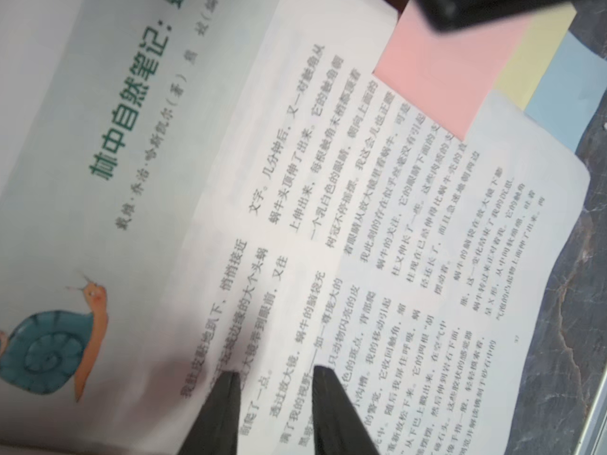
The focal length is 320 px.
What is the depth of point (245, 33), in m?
0.106
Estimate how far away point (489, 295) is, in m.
0.152
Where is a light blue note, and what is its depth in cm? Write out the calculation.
Location: (570, 89)
Opposite edges: (549, 131), (591, 51)
Span in pixels = sqrt((591 - 549)**2 + (131 - 51)**2) = 90 px
True span ~ 4.8 cm
Depth = focal length * true span / span in pixels = 320 * 4.8 / 90 = 17.1 cm
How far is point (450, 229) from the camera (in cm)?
14.0
